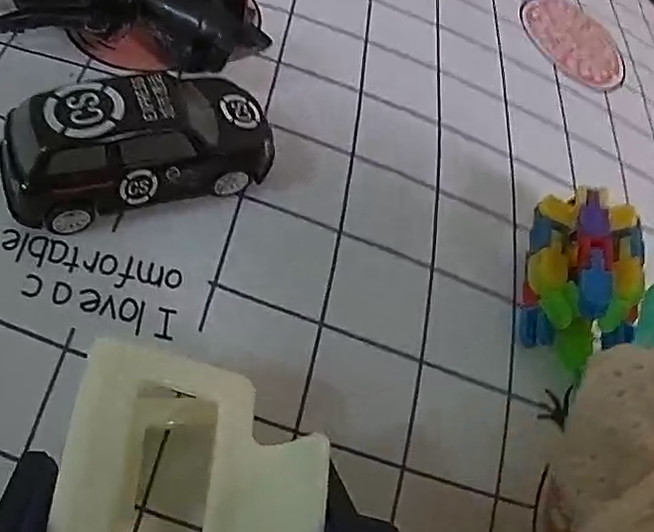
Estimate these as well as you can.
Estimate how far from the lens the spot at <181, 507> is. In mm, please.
127 millimetres
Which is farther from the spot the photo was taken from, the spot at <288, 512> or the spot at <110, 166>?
the spot at <110, 166>
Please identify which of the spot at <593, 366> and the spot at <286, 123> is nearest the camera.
the spot at <593, 366>
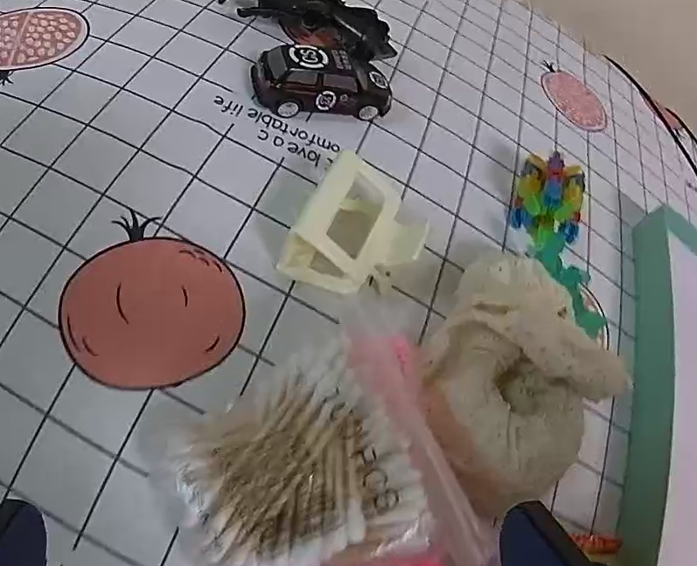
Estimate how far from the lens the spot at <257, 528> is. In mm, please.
136 millimetres
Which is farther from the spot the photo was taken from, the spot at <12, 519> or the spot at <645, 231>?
the spot at <645, 231>
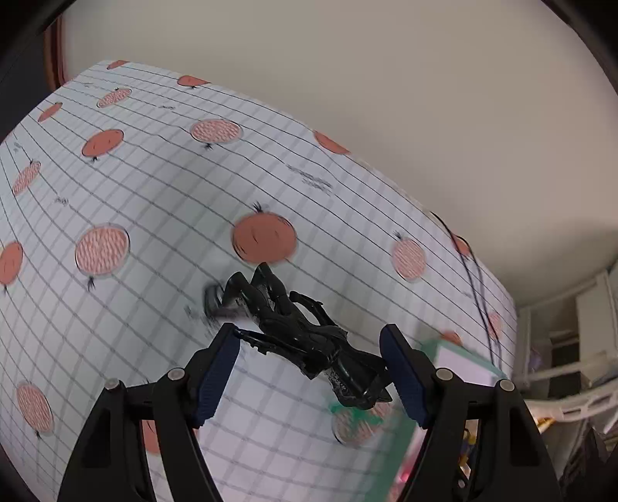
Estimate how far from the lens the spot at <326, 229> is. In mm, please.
279 millimetres
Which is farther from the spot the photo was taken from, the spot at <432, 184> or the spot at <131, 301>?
the spot at <432, 184>
